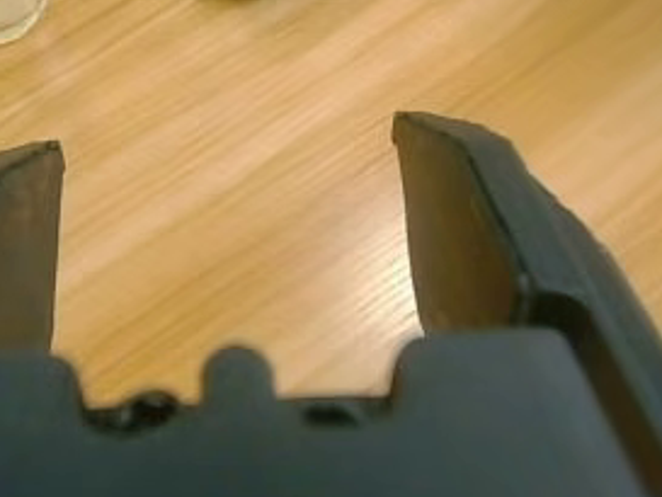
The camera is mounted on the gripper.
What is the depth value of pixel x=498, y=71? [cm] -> 38.8
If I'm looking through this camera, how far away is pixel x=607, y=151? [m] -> 0.392
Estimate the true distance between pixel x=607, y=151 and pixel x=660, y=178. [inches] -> 1.2
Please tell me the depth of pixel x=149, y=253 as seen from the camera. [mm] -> 330
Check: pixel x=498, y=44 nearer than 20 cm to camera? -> No
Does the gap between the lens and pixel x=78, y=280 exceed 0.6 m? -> No
